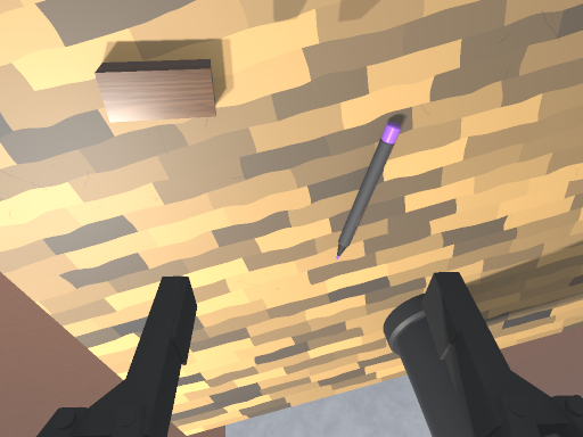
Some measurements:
* **line length the block at 157,90 to the spot at 449,10:** 16.1 centimetres
* **the spot at 56,390 camera range:** 154.7 centimetres
* **camera range to the spot at 344,151:** 24.7 centimetres
* **the pen at 368,184 vs the block at 157,90 closest:** the block
* **the spot at 449,10 depth:** 20.1 centimetres
* **depth of the spot at 389,138:** 23.5 centimetres
